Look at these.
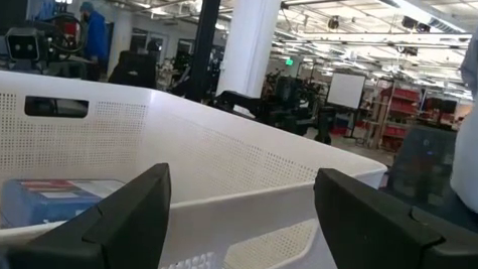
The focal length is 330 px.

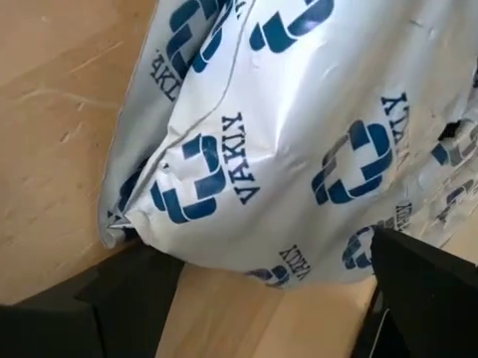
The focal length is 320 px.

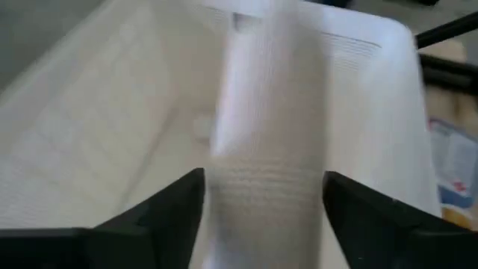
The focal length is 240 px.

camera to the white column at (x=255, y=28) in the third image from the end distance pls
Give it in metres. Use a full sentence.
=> The white column at (x=255, y=28) in the third image from the end is at a depth of 3.77 m.
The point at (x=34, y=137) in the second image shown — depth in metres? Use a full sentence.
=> Looking through the camera, the point at (x=34, y=137) in the second image shown is about 0.07 m away.
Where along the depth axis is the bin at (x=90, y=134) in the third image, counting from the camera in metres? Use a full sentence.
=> The depth of the bin at (x=90, y=134) in the third image is 0.25 m.
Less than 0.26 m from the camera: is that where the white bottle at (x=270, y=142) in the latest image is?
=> Yes
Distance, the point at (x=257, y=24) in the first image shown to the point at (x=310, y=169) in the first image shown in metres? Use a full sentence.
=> The distance of the point at (x=257, y=24) in the first image shown from the point at (x=310, y=169) in the first image shown is about 3.70 m.
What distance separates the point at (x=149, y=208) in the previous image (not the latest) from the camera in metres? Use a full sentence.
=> The camera sees the point at (x=149, y=208) in the previous image (not the latest) at a depth of 0.08 m.
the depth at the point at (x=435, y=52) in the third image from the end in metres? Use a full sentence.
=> The point at (x=435, y=52) in the third image from the end appears at a camera distance of 5.16 m.
